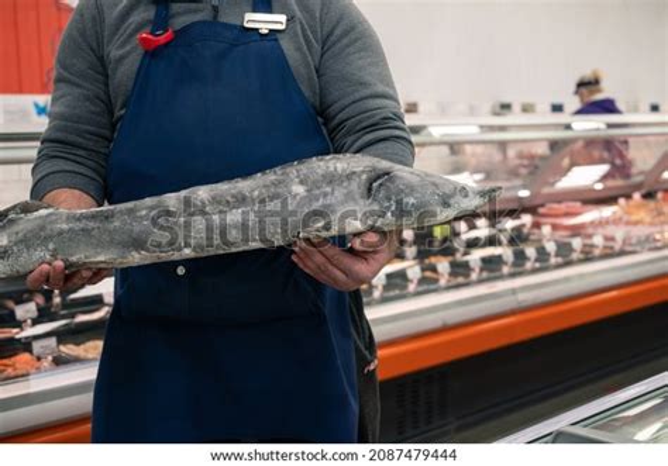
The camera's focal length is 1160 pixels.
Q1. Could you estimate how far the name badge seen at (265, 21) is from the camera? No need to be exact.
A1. It's 1.9m away.

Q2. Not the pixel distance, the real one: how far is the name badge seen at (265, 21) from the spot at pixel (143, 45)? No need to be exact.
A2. About 0.2m apart.

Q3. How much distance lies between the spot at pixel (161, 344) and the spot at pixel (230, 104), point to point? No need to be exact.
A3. Roughly 0.4m in a straight line.

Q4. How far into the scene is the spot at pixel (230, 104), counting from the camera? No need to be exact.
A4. Close to 1.9m.

